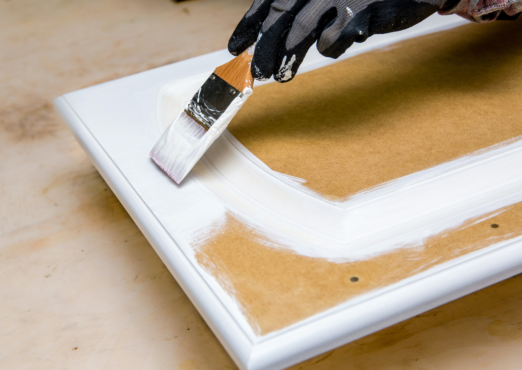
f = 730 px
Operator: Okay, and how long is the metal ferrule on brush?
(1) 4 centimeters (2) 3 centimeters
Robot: (1)
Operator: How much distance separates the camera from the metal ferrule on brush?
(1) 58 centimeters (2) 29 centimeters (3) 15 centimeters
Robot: (1)
